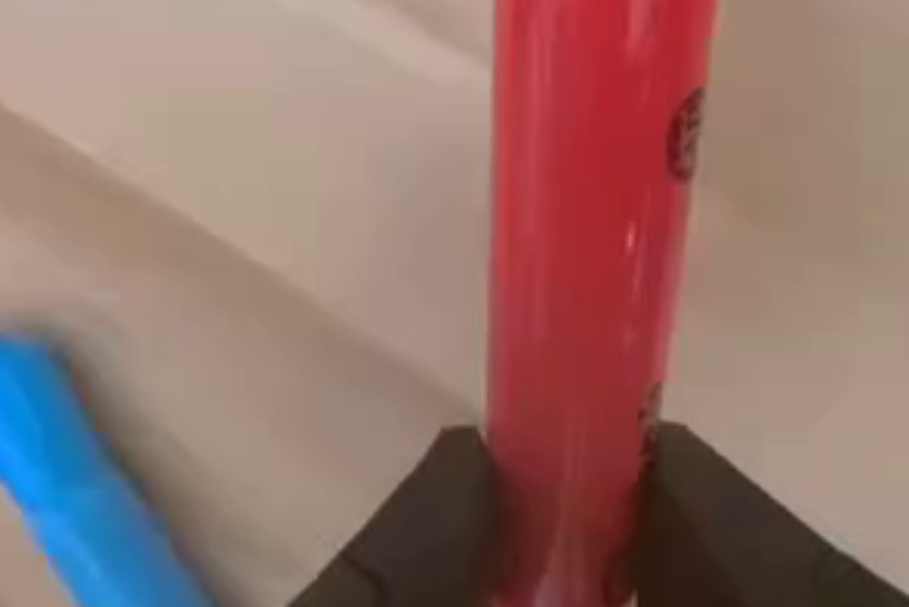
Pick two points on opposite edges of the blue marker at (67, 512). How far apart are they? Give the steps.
Actual size ≈ 1.6 cm
Endpoints: (34, 536), (122, 474)
Size in the image = √((122 - 34)² + (536 - 474)²) = 108 px
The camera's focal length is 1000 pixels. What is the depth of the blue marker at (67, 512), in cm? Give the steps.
Depth = focal length · actual size / size in the image = 1000 · 1.6 / 108 = 14.8 cm
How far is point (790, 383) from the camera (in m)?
0.141
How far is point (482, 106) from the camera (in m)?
0.138
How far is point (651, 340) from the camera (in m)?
0.088
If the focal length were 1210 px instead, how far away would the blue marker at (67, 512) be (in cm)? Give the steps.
Depth = focal length · actual size / size in the image = 1210 · 1.6 / 108 = 17.9 cm
